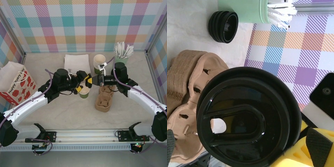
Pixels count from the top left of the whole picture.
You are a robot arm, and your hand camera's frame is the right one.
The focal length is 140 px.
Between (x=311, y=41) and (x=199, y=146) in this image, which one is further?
(x=311, y=41)

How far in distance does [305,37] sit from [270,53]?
7.26 inches

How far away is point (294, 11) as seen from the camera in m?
0.448

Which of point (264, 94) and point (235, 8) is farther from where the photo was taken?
point (235, 8)

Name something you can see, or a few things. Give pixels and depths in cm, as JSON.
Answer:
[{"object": "round black lid", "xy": [248, 116], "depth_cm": 10.5}]

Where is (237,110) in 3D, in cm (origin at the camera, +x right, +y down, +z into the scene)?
(-1.0, 2.0, 10.3)

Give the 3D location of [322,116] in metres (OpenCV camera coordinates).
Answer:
(0.083, 0.039, 0.164)

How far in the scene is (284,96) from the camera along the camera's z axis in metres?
0.106

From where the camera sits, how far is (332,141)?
0.073 metres

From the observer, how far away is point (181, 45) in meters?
0.315

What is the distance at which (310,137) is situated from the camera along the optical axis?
0.298ft

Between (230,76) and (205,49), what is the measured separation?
325 millimetres

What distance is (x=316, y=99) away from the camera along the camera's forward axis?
0.164 meters

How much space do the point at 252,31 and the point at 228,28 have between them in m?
0.405

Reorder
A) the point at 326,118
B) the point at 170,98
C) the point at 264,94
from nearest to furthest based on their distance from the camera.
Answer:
the point at 264,94 → the point at 326,118 → the point at 170,98

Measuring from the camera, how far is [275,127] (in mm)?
101

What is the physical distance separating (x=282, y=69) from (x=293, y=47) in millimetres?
126

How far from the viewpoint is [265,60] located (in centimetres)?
75.4
